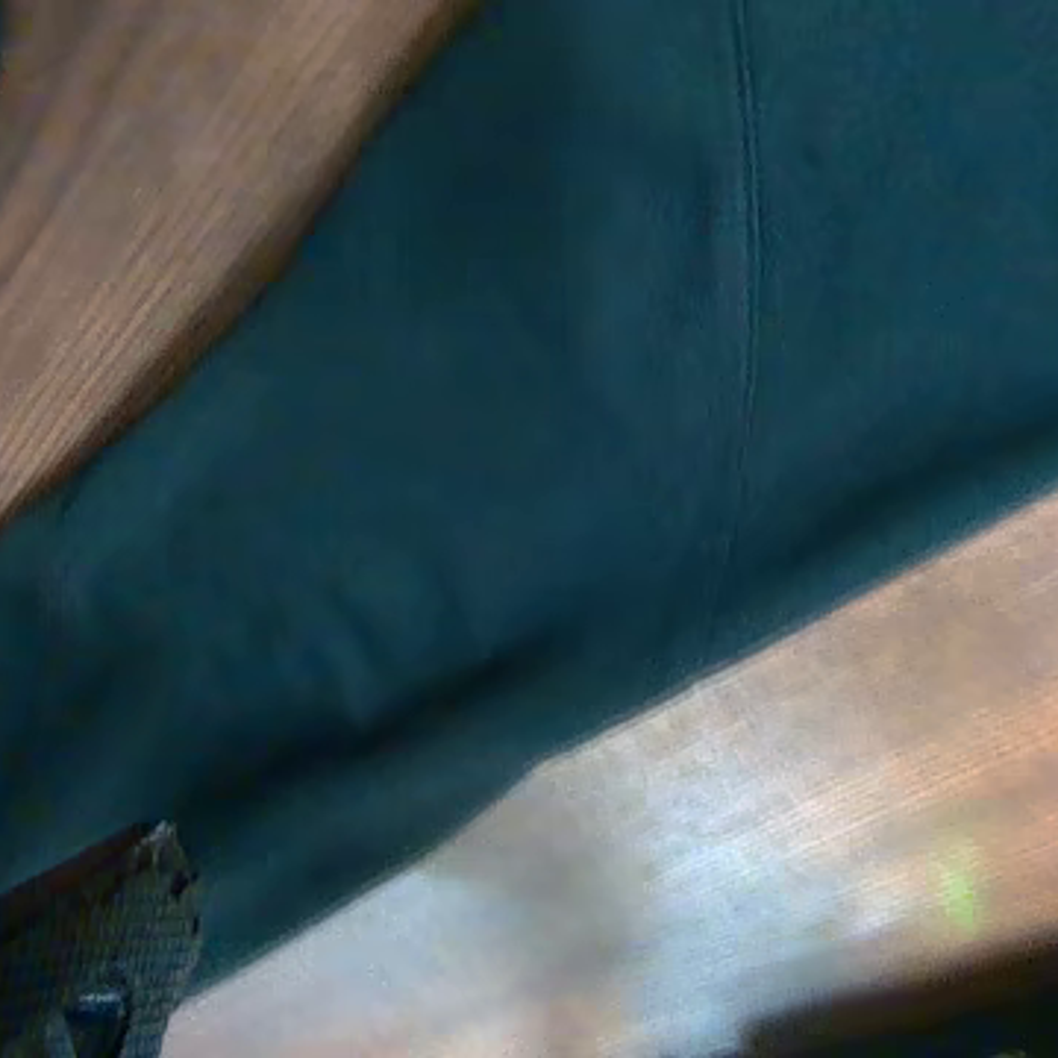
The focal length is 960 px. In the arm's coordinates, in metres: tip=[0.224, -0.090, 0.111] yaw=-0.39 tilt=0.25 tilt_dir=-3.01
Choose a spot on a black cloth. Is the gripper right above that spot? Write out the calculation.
Black cloth: at (771, 268)
Spot straight below the gripper: (766, 399)
Error right in the image ≈ -0.001 m
Error up in the image ≈ 0.027 m
Image right, in the arm's axes = (cos(yaw), sin(yaw)) = (cos(-0.39), sin(-0.39)) = (0.925, -0.380)
Image up, in the arm's axes = (-sin(yaw), cos(yaw)) = (0.380, 0.925)
Move = error right · image right + error up · image up = -0.001 · (0.925, -0.380) + 0.027 · (0.380, 0.925) = (0.009, 0.025) m
Target = tip + move = (0.224, -0.090) + (0.009, 0.025) = (0.233, -0.065) m
Length of the move = √(0.009² + 0.025²) = 0.027 m
Lined up (within 0.02 m)? 0.027 ≥ 0.02, so no
